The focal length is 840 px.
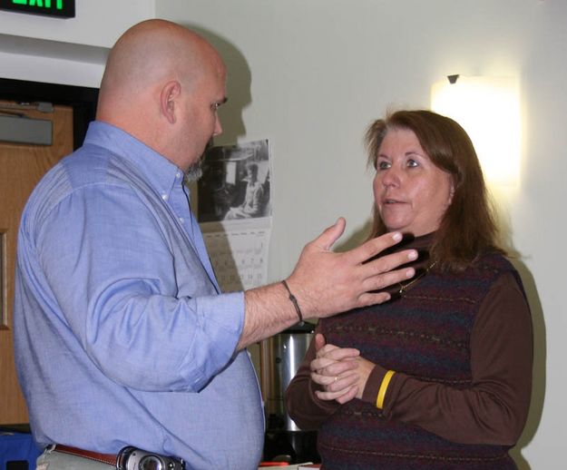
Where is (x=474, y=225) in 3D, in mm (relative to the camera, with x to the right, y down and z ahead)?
(423, -21, 1862)

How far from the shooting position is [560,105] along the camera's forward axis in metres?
2.30

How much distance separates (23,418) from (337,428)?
6.80 feet

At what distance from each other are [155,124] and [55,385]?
48cm

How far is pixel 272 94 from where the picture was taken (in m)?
3.21

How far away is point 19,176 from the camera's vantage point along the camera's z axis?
3.58 metres

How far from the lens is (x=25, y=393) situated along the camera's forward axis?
148 cm

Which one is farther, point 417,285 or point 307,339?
point 307,339

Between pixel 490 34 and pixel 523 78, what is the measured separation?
0.61ft

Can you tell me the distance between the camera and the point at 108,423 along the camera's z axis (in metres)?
1.34

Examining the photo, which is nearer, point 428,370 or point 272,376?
point 428,370

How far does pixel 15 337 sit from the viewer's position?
1.52m

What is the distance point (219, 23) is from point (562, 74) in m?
1.58

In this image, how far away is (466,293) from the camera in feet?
5.75

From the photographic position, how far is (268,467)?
2.25 metres

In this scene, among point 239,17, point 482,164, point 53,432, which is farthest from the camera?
point 239,17

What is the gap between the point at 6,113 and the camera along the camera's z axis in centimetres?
357

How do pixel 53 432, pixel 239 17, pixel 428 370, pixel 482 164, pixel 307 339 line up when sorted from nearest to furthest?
pixel 53 432 < pixel 428 370 < pixel 482 164 < pixel 307 339 < pixel 239 17

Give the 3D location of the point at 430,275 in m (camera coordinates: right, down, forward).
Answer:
(0.32, 0.09, 1.81)

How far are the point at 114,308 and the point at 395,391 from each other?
0.70m

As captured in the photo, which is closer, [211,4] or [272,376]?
[272,376]

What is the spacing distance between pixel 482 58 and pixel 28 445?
6.36ft

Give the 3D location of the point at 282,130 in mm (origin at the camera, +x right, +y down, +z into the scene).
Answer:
(-3, -394, 3154)
